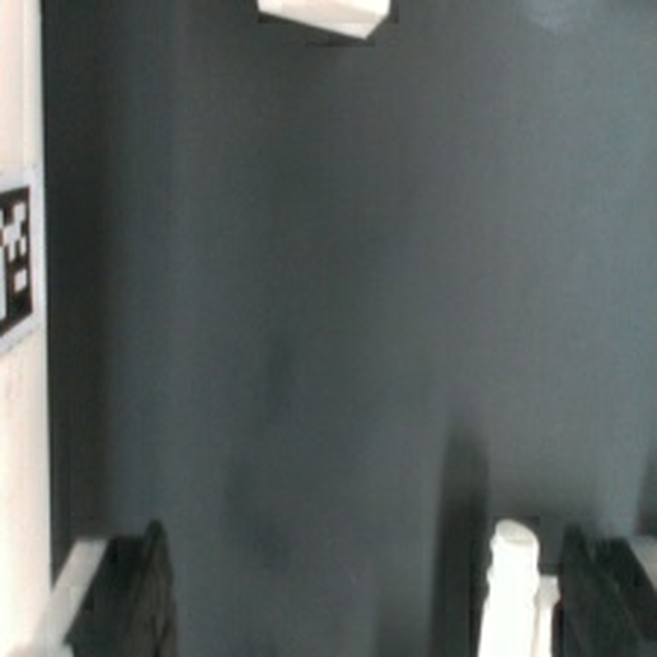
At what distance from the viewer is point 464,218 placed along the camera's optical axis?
0.14 metres

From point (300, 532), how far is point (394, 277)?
5.5 cm

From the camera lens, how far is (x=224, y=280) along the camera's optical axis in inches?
5.36

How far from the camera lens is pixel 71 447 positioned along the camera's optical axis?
0.14 m

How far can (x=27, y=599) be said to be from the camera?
0.378 ft

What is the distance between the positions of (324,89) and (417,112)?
28mm

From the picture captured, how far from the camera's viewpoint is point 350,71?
131 millimetres

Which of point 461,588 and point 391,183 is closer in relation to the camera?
point 391,183

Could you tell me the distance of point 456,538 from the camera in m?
0.15

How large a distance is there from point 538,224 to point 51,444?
0.496 feet

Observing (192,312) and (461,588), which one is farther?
(461,588)

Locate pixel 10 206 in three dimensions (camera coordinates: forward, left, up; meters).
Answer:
(0.117, 0.081, 0.017)

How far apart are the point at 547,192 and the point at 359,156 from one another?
5.8 centimetres

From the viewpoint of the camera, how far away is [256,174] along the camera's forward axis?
0.437 ft

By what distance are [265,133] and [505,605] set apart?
0.10 meters

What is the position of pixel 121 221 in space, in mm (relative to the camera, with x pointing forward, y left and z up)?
(131, 60, 16)

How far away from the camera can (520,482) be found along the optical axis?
0.15 metres

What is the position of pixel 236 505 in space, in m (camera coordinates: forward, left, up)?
(0.146, 0.031, -0.032)

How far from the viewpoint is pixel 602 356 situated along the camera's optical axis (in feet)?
0.49

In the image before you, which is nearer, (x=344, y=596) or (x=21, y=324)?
(x=21, y=324)

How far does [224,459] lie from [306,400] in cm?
2.7
